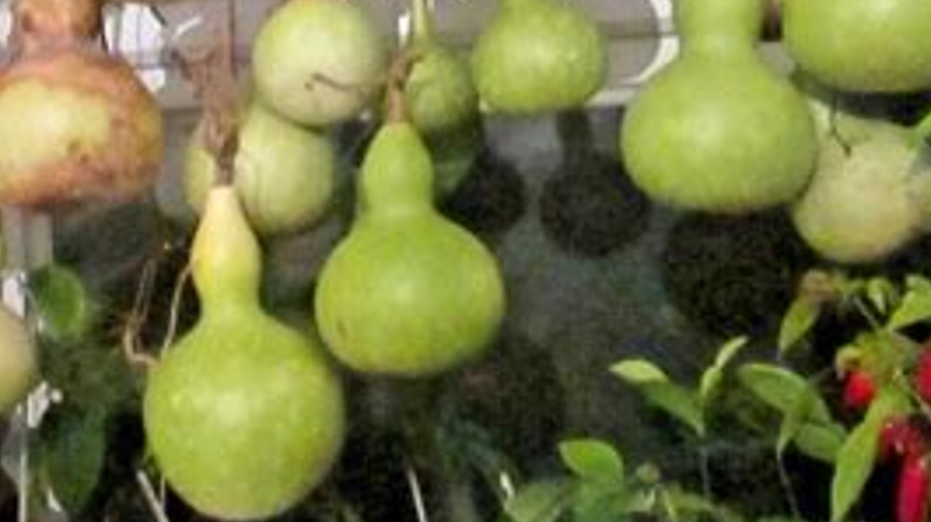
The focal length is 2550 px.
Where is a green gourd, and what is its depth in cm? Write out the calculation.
Pixel: (239, 387)
Edges: (218, 183), (253, 520)
Span in pixels = √((253 - 218)² + (520 - 183)²) = 339 px
Physical span ≈ 20.8 cm
Depth = focal length × physical span / span in pixels = 2550 × 20.8 / 339 = 156.5 cm
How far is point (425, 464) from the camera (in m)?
1.859
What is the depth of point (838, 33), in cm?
154.6
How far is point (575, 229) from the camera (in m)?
1.930
